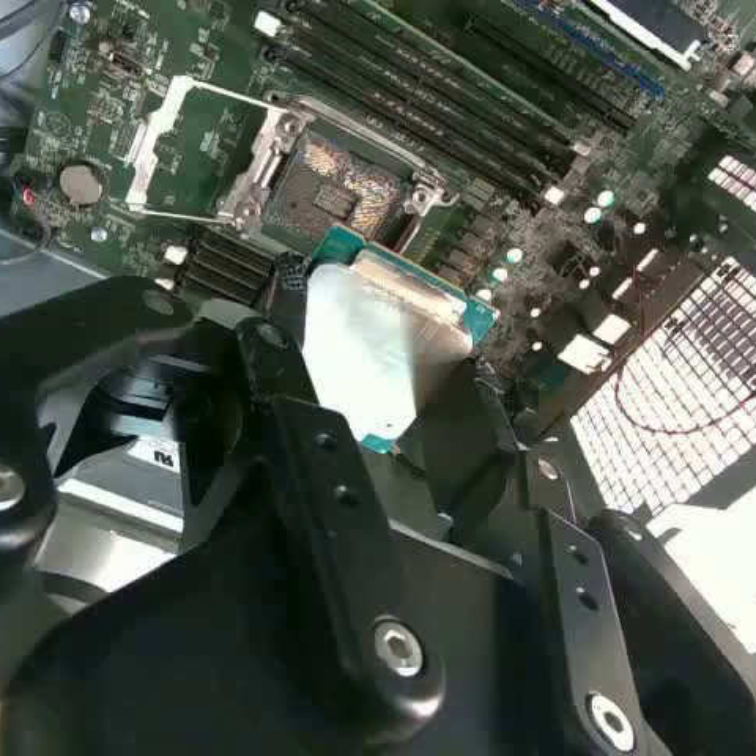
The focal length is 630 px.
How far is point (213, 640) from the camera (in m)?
0.06
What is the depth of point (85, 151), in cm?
29.8
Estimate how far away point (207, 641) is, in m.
0.06
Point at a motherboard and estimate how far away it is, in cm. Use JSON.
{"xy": [500, 142], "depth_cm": 28.9}
